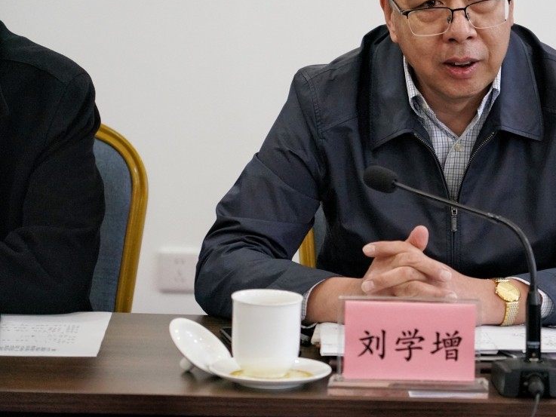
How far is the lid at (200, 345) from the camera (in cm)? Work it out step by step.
Endpoints: (171, 321), (230, 357)
Physical size ≈ 8.1 cm
Size in pixels = sqrt((230 - 171)^2 + (357 - 321)^2) = 69 px
Focal length ≈ 2590 px
Depth = focal length * physical size / size in pixels = 2590 * 8.1 / 69 = 304.0 cm
